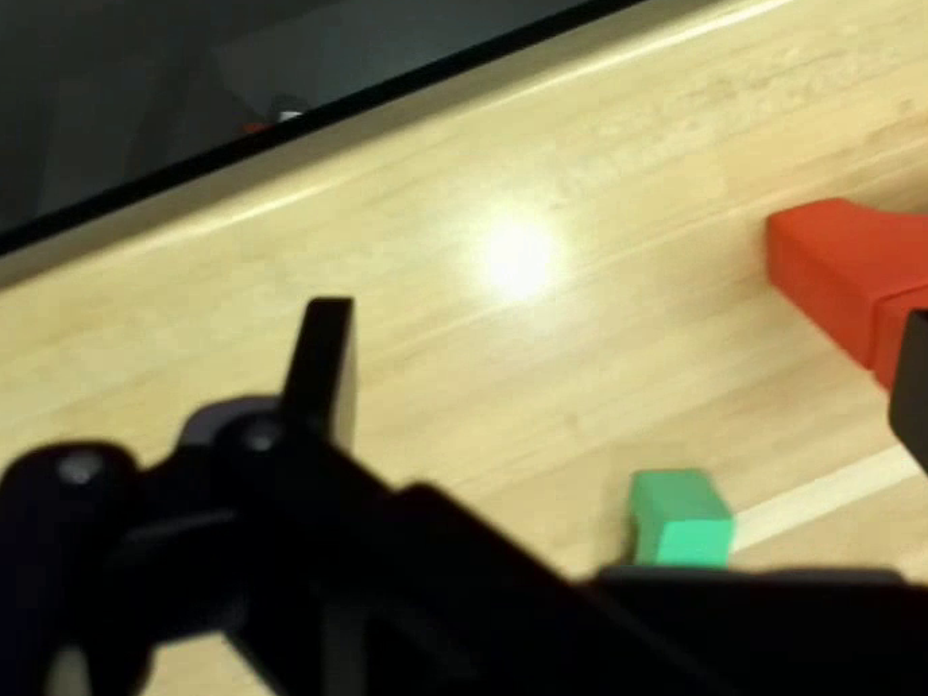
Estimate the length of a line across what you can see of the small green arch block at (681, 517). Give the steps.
True size: about 5.2 cm
Endpoints: (625, 515), (736, 520)
Apparent size = sqrt((736 - 625)^2 + (520 - 515)^2) = 111 px
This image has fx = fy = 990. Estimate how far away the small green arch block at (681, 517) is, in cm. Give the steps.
Distance = focal length * true size / apparent size = 990 * 5.2 / 111 = 46.4 cm
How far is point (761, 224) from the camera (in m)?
0.431
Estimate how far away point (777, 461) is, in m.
0.498
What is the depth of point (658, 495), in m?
0.465
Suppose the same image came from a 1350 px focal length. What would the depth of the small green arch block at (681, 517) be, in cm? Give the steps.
Distance = focal length * true size / apparent size = 1350 * 5.2 / 111 = 63.2 cm
